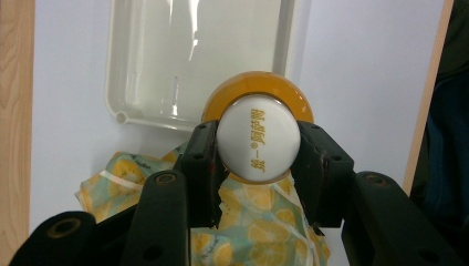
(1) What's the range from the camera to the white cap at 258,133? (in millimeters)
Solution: 90
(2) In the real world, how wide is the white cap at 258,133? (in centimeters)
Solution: 3.2
